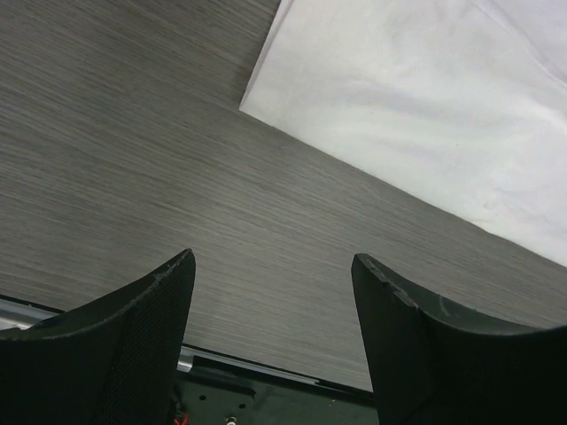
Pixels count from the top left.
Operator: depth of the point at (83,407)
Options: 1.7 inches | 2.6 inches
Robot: 2.6 inches
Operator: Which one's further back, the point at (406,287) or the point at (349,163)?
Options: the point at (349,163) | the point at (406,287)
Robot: the point at (349,163)
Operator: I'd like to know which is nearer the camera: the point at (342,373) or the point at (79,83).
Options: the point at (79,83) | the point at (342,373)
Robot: the point at (79,83)
